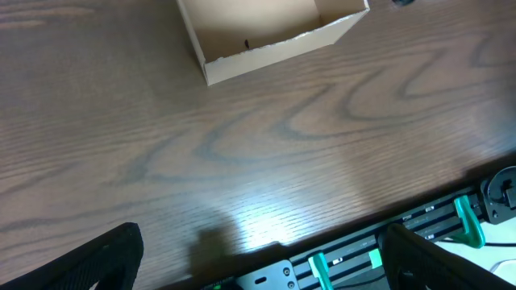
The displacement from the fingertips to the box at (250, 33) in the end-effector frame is 13 millimeters left, 53 millimeters up and 323 millimeters forward.
